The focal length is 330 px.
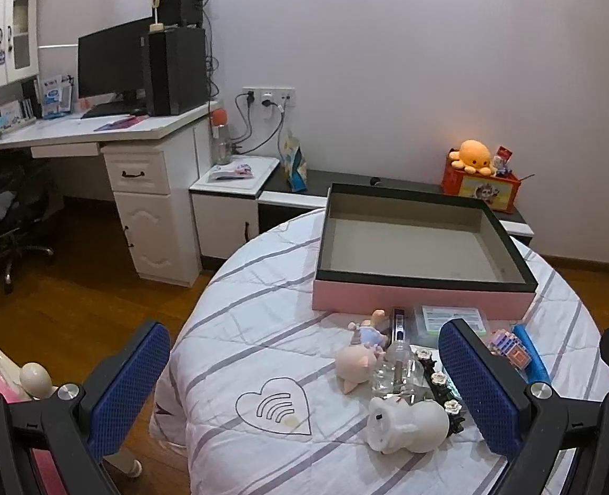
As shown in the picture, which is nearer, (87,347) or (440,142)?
(87,347)

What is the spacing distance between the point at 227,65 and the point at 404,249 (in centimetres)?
129.8

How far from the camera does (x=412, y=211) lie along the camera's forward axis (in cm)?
53.3

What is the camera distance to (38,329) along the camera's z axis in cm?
108.5

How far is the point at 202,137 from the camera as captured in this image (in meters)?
1.308

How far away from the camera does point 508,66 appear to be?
1.081 meters

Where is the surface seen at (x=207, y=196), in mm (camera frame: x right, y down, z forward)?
(-396, -204, 1279)

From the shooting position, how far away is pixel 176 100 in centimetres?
112.9

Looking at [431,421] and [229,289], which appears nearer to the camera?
[431,421]

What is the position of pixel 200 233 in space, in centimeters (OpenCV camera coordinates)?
(-46.4, -6.0, 140.0)

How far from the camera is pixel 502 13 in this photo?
3.108ft

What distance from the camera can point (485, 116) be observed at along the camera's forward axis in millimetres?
1240

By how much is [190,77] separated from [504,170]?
1454 millimetres

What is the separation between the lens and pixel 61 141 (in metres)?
1.057

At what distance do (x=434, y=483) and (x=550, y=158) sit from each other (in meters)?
1.684

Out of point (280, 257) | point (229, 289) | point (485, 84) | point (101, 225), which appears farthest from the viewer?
point (101, 225)

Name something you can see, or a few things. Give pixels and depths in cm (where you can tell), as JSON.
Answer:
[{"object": "office chair", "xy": [6, 218]}, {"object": "pink pig figurine", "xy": [356, 363], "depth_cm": 28.1}, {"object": "white desk", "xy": [119, 134], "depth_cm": 101.0}, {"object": "glass bottle", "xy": [396, 366]}, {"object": "white figurine", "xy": [406, 426], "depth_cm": 21.0}]

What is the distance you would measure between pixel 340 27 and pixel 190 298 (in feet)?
4.431
